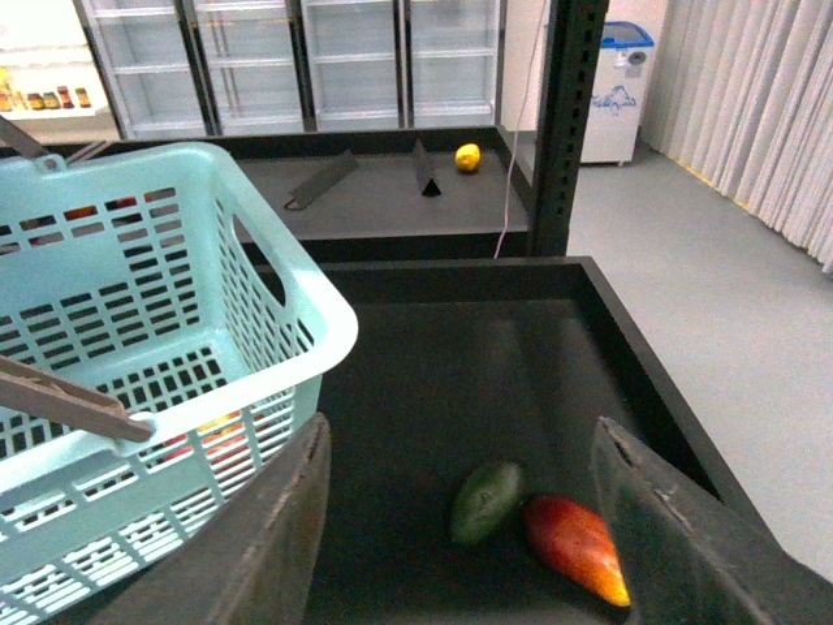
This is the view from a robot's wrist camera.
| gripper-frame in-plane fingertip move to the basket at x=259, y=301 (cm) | left 13.1 / down 12.0 |
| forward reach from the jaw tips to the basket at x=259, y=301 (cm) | 27.9 |
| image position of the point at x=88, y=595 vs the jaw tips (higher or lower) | lower |
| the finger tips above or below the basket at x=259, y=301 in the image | below |
